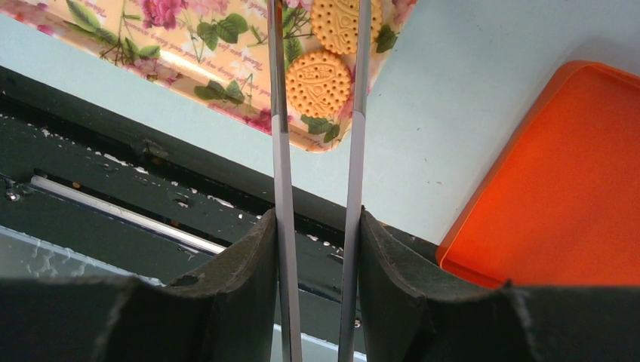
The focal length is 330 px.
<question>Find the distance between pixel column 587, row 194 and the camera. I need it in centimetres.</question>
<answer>27 centimetres</answer>
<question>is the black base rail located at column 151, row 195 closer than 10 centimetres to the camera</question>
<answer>nope</answer>
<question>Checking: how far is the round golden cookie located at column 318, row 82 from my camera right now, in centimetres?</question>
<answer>23 centimetres</answer>
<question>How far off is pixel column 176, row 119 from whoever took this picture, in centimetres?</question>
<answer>26 centimetres</answer>
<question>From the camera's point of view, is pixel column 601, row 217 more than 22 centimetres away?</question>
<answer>yep</answer>
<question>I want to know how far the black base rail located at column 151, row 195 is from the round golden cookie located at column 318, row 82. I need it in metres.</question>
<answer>0.18 metres</answer>
